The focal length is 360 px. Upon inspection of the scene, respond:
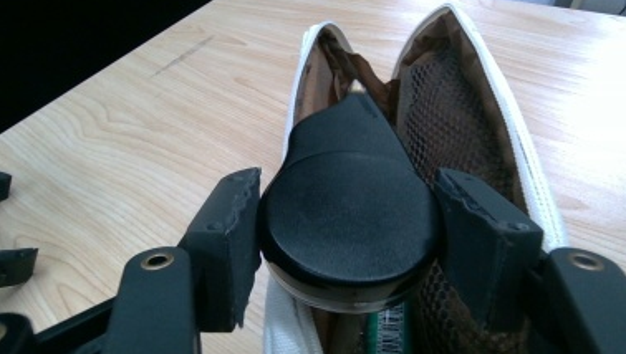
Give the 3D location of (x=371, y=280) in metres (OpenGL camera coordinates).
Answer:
(0.013, -0.022, -0.077)

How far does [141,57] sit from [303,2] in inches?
8.11

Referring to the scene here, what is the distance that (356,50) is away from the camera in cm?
36.3

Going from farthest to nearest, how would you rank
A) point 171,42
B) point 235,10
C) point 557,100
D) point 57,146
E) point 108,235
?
point 235,10 → point 171,42 → point 57,146 → point 557,100 → point 108,235

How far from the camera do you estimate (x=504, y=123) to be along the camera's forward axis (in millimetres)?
125

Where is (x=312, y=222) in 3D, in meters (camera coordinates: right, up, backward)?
(0.000, -0.011, -0.086)

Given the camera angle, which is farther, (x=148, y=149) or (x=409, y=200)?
(x=148, y=149)

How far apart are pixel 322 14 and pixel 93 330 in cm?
42.3

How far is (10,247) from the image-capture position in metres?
0.264

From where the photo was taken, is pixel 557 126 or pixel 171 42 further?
pixel 171 42

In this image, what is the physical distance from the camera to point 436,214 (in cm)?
8.9

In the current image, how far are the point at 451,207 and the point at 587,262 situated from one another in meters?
0.028

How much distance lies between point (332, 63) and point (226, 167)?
11.6cm

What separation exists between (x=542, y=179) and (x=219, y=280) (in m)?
0.099

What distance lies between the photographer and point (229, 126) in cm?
31.5

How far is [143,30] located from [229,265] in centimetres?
107.1

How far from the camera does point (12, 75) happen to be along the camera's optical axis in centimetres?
76.8

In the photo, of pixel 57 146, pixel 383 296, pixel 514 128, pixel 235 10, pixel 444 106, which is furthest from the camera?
pixel 235 10

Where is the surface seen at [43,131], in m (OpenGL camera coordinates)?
(-0.261, 0.044, -0.350)

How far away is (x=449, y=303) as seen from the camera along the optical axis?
136 millimetres

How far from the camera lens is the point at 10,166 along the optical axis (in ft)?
1.061

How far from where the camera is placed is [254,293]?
0.215 metres

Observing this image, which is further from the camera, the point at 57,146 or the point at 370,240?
the point at 57,146
